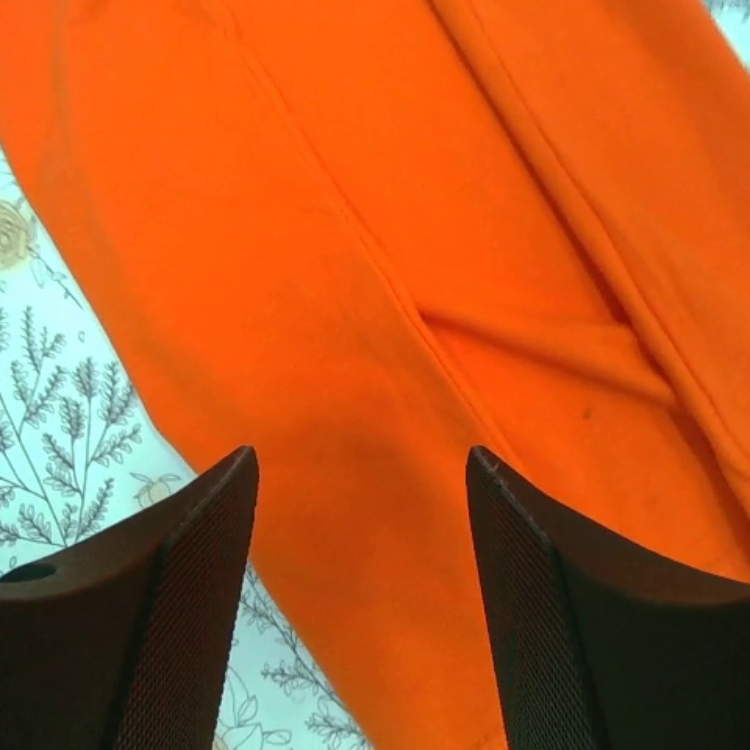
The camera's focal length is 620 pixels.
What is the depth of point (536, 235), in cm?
23.0
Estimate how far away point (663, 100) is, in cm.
22.4
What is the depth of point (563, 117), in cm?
22.6
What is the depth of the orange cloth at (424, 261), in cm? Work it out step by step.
Actual size: about 25.3 cm
Edges: (151, 415), (748, 80)
Apparent size = sqrt((748 - 151)^2 + (415 - 80)^2) = 685 px
Depth = focal length * actual size / apparent size = 620 * 25.3 / 685 = 22.9 cm
